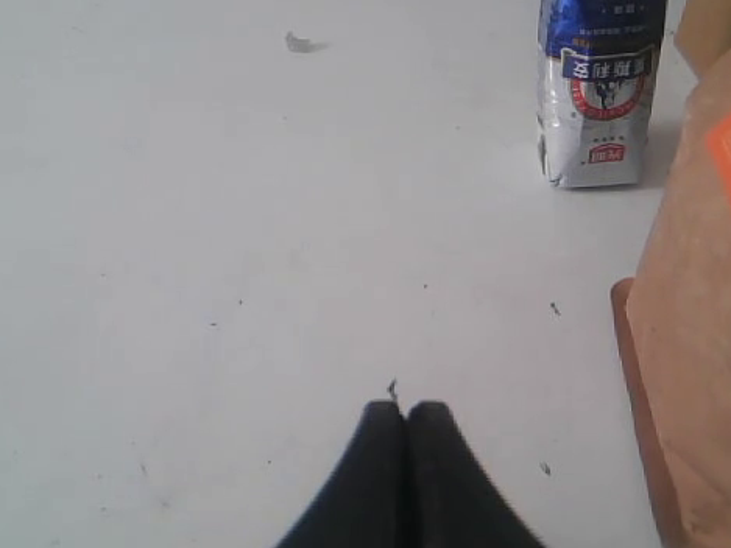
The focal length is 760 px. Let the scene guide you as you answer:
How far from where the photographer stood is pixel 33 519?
0.258 metres

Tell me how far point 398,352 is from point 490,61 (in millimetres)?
243

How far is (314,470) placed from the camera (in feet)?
0.855

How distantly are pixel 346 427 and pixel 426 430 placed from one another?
0.169 metres

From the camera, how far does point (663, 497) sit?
236 mm

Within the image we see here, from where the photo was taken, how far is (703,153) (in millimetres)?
217

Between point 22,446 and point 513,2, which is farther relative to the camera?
point 513,2

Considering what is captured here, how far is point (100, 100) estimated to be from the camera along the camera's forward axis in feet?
1.525

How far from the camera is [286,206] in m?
0.373

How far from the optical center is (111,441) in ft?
0.912

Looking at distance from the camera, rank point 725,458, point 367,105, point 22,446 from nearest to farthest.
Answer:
point 725,458 → point 22,446 → point 367,105

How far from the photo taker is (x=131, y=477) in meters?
0.266

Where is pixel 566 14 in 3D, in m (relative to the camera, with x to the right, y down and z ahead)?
(0.080, -0.104, 0.302)

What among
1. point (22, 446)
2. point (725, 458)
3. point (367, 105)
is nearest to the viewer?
point (725, 458)

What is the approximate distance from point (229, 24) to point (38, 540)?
382 millimetres

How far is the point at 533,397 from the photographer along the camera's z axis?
10.83 inches

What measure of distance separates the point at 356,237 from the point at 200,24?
267 mm

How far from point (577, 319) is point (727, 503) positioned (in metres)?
0.105

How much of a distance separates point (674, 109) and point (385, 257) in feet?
0.623

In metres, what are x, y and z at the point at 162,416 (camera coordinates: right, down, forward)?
(-0.073, 0.052, 0.284)

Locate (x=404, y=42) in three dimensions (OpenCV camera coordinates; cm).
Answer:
(2.5, -15.0, 49.4)

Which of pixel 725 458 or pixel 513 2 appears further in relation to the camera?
pixel 513 2

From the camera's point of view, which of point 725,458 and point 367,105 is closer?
point 725,458
